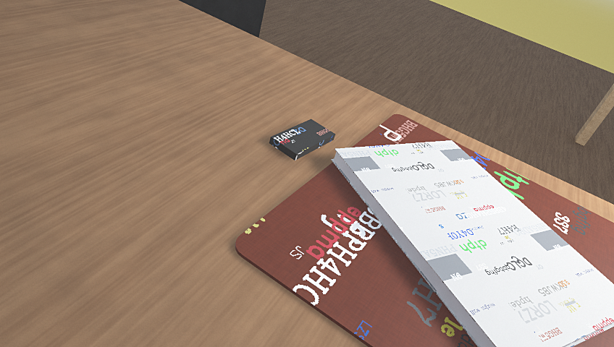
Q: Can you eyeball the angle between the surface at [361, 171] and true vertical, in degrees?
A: 90
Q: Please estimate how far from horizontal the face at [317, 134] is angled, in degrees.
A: 0
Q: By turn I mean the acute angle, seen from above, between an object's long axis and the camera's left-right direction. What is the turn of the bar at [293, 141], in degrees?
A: 52
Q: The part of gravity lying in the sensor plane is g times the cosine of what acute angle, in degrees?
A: 35
